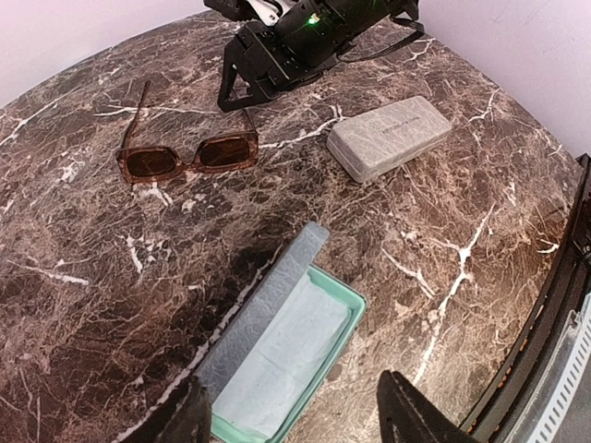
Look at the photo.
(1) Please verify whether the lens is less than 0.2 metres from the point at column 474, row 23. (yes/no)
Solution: No.
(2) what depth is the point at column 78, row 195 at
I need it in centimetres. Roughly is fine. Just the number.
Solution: 29
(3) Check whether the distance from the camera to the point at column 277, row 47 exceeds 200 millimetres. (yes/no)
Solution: Yes.
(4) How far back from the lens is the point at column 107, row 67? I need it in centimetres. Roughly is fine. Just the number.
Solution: 40
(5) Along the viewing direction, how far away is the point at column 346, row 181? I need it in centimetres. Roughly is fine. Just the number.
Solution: 33
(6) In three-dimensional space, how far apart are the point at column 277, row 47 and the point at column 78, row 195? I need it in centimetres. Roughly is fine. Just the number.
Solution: 25
